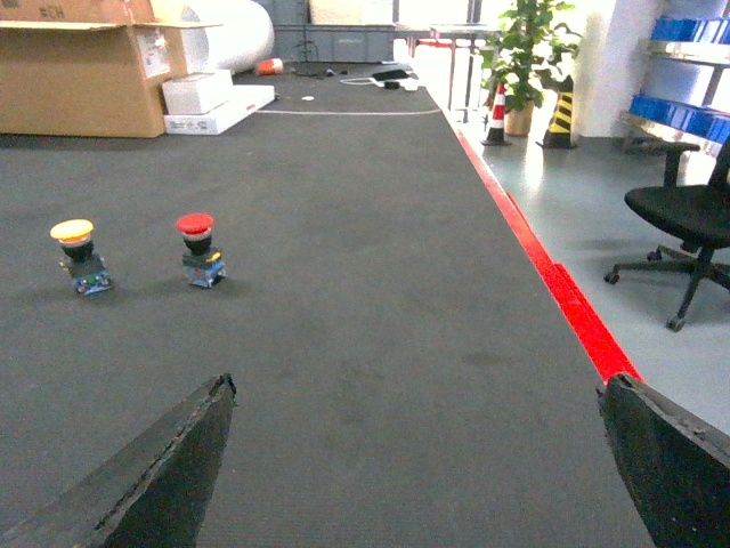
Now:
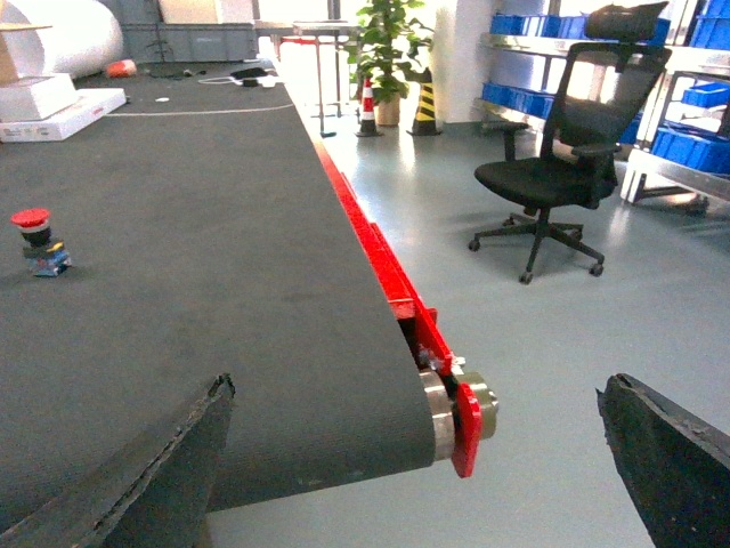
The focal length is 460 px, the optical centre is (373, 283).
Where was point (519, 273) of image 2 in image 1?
[667, 317]
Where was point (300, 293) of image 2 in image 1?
[484, 352]
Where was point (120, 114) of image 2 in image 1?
[270, 111]
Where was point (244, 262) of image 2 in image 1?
[410, 297]
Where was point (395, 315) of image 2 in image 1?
hidden
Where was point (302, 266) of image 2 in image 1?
[480, 313]
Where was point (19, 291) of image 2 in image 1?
[175, 303]
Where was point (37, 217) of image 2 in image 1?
[201, 224]
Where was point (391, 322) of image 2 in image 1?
hidden
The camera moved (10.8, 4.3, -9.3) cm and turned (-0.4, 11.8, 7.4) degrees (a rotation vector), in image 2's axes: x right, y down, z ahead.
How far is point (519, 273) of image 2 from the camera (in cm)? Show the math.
Match in image 1: (667, 317)
Lens distortion: small
Without the rotation = (667, 317) rotated by (0.4, -11.8, -7.4) degrees = (549, 282)
Parallax in x = 549 - 519 = 30 px
Pixels from centre = 549 - 373 = 176 px
Depth = (focal length * move right - pixels from centre * move ahead) / parallax = (460 * 10.8 - 176 * (-9.3)) / 30 = (4968 - (-1636.8)) / 30 = 6604.8 / 30 = 220.2 cm
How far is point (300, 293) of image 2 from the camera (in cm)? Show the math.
Match in image 1: (484, 352)
Lens distortion: small
Without the rotation = (484, 352) rotated by (0.4, -11.8, -7.4) degrees = (395, 338)
Parallax in x = 395 - 300 = 95 px
Pixels from centre = 395 - 373 = 22 px
Depth = (focal length * move right - pixels from centre * move ahead) / parallax = (460 * 10.8 - 22 * (-9.3)) / 95 = (4968 - (-204.6)) / 95 = 5172.6 / 95 = 54.4 cm
